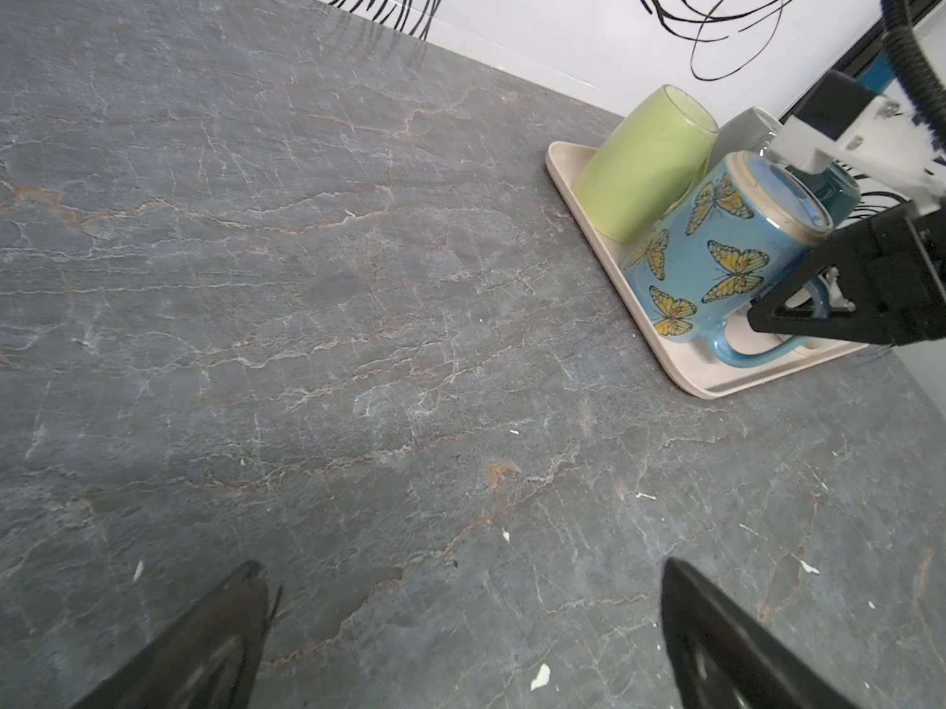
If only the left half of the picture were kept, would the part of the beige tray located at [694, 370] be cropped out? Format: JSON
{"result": "yes"}
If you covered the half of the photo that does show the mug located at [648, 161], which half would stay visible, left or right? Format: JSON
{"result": "left"}
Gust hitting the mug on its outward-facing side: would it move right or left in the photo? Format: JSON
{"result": "left"}
